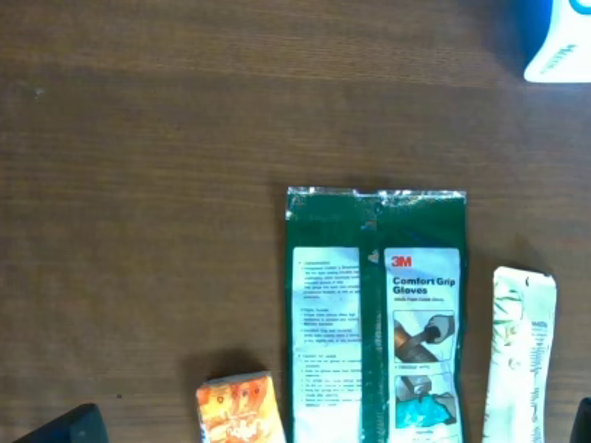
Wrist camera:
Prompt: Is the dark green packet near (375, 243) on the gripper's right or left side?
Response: The dark green packet near (375, 243)? right.

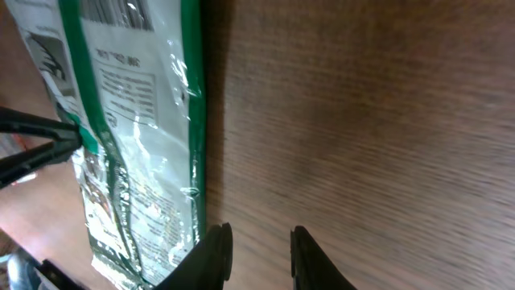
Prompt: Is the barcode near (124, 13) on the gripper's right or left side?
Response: The barcode near (124, 13)? left.

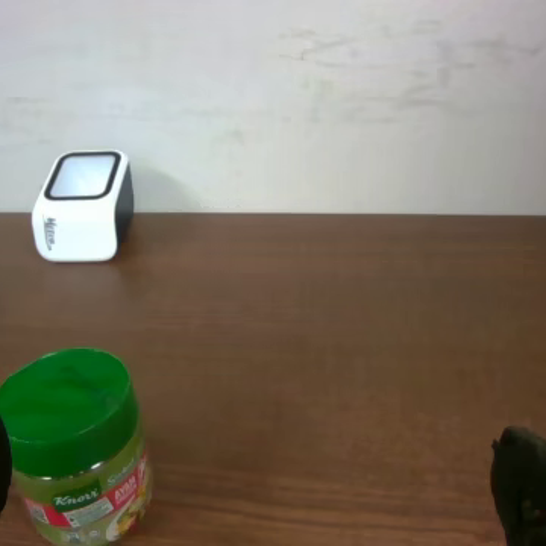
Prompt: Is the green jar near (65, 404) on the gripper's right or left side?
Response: The green jar near (65, 404)? left.

